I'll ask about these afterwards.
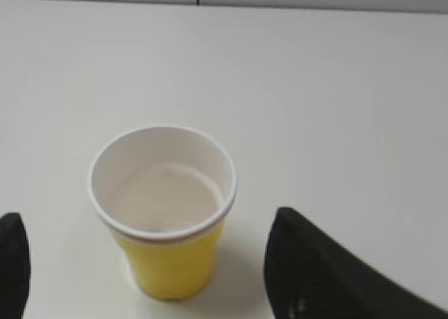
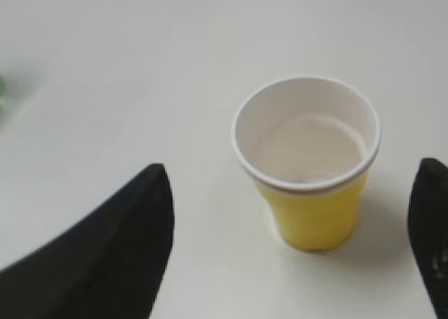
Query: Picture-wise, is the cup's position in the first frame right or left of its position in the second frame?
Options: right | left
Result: left
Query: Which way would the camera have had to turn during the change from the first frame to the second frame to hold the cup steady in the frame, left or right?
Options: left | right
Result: right
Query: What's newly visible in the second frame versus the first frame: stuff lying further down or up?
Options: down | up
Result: down
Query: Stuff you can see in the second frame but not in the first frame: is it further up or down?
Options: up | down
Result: down
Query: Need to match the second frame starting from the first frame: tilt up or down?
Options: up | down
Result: down
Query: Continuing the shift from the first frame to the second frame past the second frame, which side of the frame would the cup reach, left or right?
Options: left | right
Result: right
